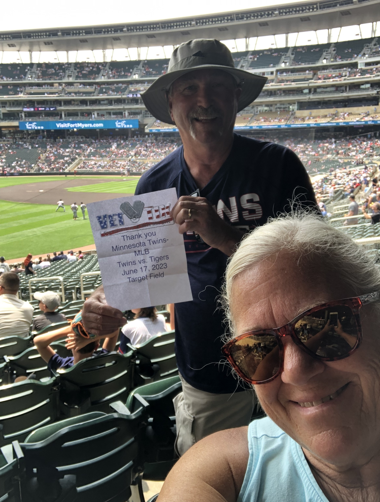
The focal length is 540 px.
### Estimate depth: the gray bucket hat.
Its depth is about 1.47 metres.

### How far does the green stadium seat at <159, 426> sit from the navy blue twins t-shirt at <242, 208>?
That's roughly 0.70 metres.

### What is the distance between pixel <209, 313> and the gray bucket hat at <199, 62>, measured point to point?
That's roughly 0.68 metres.

### Checking: how far is pixel <156, 200> from my camera right now?
1.37 metres, roughly.

### In terms of distance from the camera, by what margin does pixel <14, 393> exceed the navy blue twins t-shirt at <242, 208>?
Close to 0.56 metres.

### What distance separates the green stadium seat at <159, 426> from the camera?
Roughly 1.63 metres from the viewpoint.

### Depth to pixel <209, 313>, please.
1.43 metres, roughly.

### From the camera's point of view, is pixel <179, 267> more than 2 metres away?
No.

